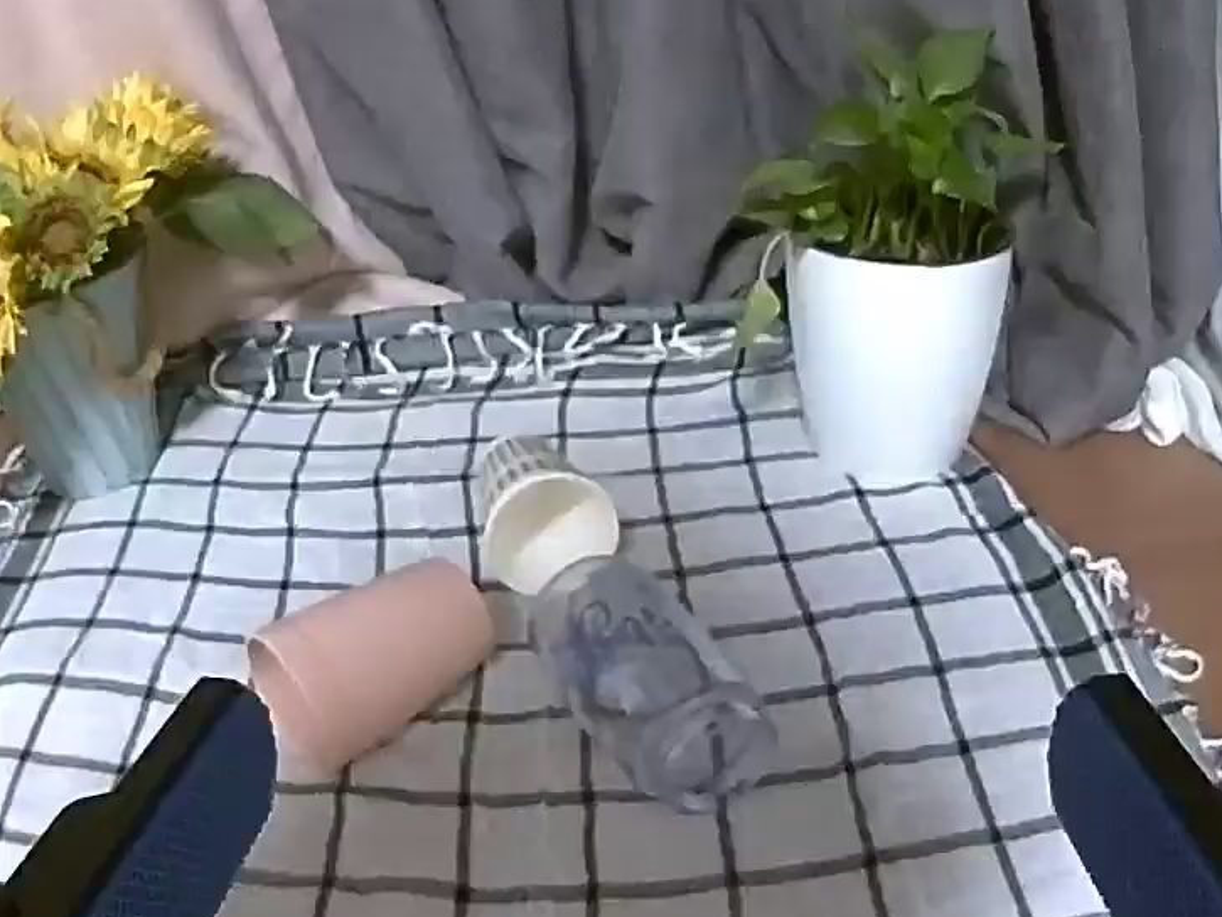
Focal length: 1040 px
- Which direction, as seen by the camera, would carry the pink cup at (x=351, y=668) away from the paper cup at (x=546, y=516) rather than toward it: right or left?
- Left
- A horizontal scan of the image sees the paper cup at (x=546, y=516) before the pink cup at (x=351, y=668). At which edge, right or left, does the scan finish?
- Left
